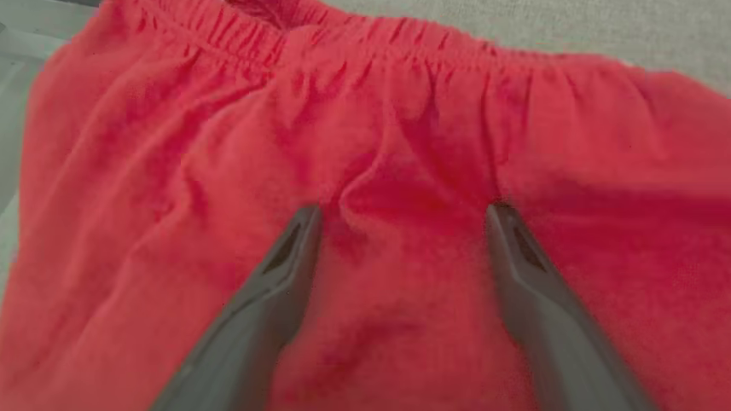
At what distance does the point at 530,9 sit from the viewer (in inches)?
6.10

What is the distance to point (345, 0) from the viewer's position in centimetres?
17.6

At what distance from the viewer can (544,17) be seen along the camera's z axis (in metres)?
0.153

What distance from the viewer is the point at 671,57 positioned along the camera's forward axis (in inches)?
5.44

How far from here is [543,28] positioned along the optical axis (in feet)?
0.498

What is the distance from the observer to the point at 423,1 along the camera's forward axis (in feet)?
0.553

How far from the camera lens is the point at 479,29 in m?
0.157

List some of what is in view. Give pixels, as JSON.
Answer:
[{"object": "red shorts", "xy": [408, 111]}]
